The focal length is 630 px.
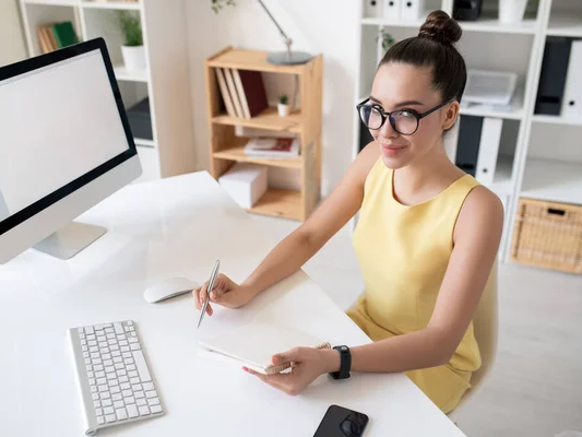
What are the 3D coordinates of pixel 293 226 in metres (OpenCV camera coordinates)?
(0.01, 0.04, 3.25)

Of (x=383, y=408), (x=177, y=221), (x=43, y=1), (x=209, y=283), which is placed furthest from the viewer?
(x=43, y=1)

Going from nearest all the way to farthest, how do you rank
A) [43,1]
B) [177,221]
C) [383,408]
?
[383,408], [177,221], [43,1]

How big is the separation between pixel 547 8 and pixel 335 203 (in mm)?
1457

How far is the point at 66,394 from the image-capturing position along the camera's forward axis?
1175 millimetres

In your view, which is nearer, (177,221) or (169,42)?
(177,221)

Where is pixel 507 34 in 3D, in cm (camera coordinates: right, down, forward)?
(100, -85, 291)

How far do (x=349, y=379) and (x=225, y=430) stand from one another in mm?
263

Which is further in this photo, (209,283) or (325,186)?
(325,186)

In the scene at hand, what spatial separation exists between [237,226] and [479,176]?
5.04 feet

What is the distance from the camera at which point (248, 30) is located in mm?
3283

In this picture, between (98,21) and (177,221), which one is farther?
(98,21)

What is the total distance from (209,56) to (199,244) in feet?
6.36

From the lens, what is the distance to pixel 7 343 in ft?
4.32

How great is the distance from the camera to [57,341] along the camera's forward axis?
1.32 metres

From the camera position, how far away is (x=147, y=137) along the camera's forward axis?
3429mm

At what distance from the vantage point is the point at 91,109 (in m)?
1.67

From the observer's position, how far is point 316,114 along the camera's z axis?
10.6ft

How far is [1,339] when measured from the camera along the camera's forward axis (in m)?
1.33

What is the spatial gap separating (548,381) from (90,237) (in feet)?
5.47

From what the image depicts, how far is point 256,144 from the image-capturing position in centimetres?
333

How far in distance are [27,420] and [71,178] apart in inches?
27.2

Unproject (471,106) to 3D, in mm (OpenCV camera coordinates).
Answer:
(801, -498, 2796)
